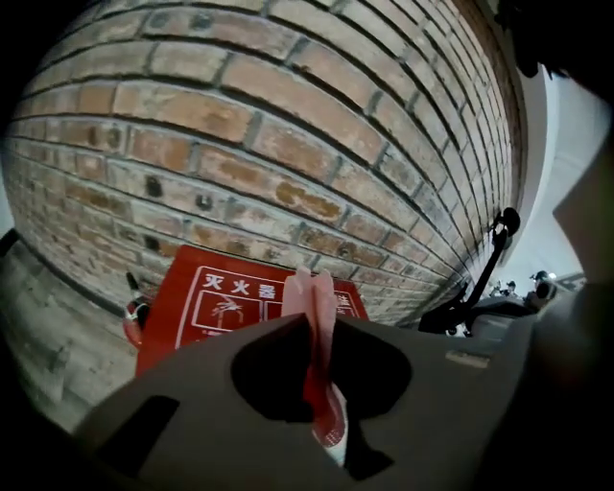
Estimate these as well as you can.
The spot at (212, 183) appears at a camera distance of 6.7 inches.
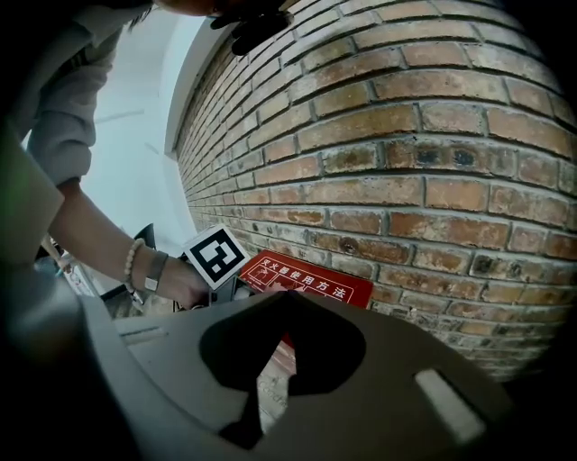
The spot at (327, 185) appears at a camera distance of 10.9 inches.
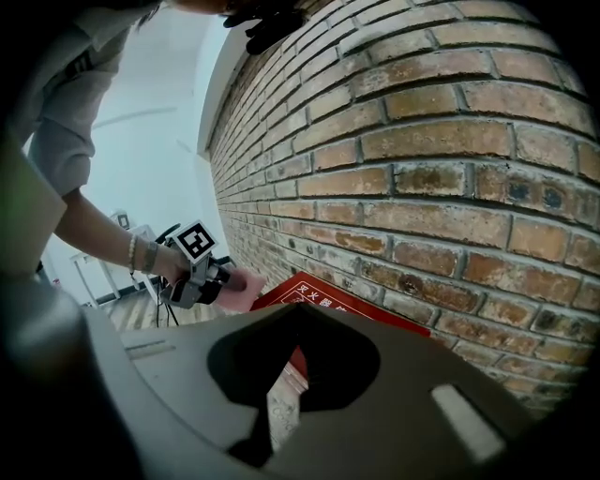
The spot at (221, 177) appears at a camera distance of 41.3 inches.
